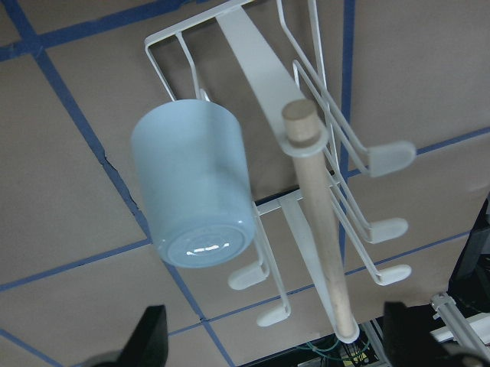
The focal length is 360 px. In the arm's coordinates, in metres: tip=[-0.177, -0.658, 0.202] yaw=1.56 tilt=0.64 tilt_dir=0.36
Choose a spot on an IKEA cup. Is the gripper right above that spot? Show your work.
IKEA cup: at (187, 143)
Going straight down, the gripper lands at: (245, 236)
Offset right in the image ~ -0.021 m
Offset up in the image ~ 0.042 m
Image right, in the arm's axes = (cos(yaw), sin(yaw)) = (cos(1.56), sin(1.56)) = (0.011, 1.000)
Image up, in the arm's axes = (-sin(yaw), cos(yaw)) = (-1.000, 0.011)
Move = offset right * image right + offset up * image up = -0.021 * (0.011, 1.000) + 0.042 * (-1.000, 0.011) = (-0.042, -0.021) m
Goal = tip + move = (-0.177, -0.658) + (-0.042, -0.021) = (-0.219, -0.679) m
Length of the move = sqrt((-0.042)**2 + (-0.021)**2) = 0.047 m
Lined up (within 0.02 m)? 0.047 >= 0.02, so no
